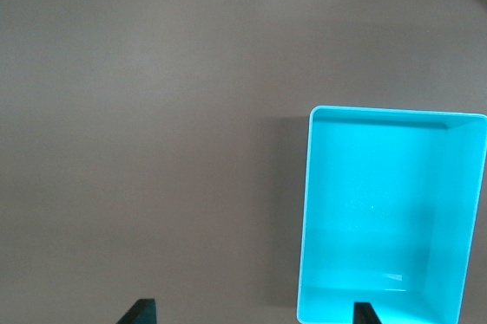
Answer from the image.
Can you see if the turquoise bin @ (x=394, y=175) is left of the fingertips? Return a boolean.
false
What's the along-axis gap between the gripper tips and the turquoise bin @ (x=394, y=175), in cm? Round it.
40 centimeters or so.
